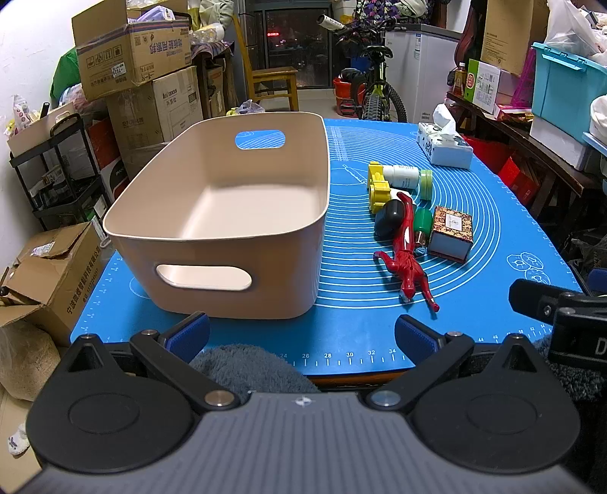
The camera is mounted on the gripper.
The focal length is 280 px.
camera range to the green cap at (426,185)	39.0 cm
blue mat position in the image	(360,334)
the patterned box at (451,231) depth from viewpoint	30.5 cm
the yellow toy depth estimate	37.0 cm
